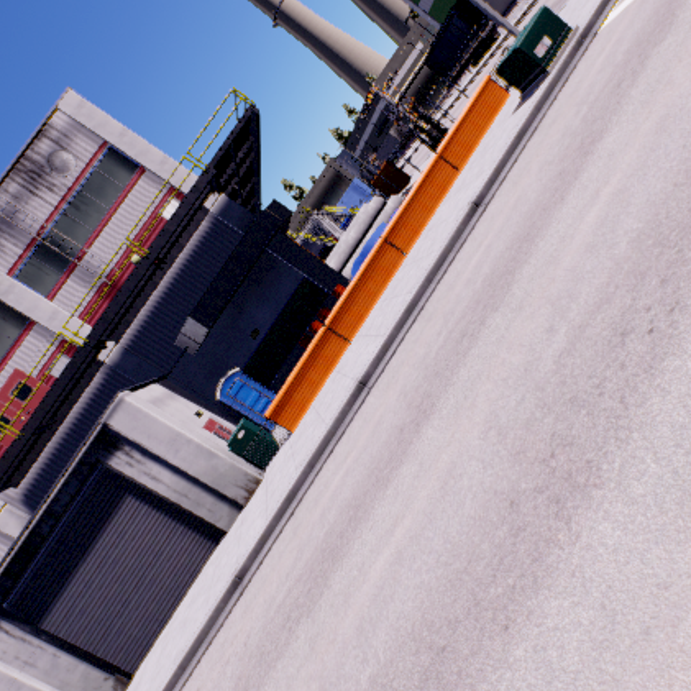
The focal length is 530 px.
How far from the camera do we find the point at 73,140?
22696 mm

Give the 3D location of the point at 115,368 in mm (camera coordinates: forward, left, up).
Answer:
(22875, 9844, -958)

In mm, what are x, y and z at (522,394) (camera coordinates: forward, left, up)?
(5472, -1868, -511)

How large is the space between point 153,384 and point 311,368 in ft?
25.0

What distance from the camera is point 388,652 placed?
4.94 m

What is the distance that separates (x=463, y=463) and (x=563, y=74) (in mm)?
11169

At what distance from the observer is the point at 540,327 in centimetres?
600

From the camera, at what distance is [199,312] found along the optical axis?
72.9 ft

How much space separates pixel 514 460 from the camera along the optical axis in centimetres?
490

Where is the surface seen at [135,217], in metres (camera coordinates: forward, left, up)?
(23.12, 9.14, 5.62)

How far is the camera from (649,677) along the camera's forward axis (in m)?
2.65

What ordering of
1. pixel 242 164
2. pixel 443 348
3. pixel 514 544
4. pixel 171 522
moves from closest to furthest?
pixel 514 544 → pixel 443 348 → pixel 171 522 → pixel 242 164

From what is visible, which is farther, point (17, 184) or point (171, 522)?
point (17, 184)

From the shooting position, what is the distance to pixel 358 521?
761cm

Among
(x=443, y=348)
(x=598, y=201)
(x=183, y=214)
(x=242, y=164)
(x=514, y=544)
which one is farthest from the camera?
(x=242, y=164)

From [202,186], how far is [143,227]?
172 inches

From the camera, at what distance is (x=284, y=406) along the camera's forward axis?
1608cm

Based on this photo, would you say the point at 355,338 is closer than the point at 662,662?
No

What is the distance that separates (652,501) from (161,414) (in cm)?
1473

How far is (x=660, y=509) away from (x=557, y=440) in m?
1.34

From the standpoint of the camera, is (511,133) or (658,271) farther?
(511,133)

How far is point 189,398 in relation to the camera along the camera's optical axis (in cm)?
2230

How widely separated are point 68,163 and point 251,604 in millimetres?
20511
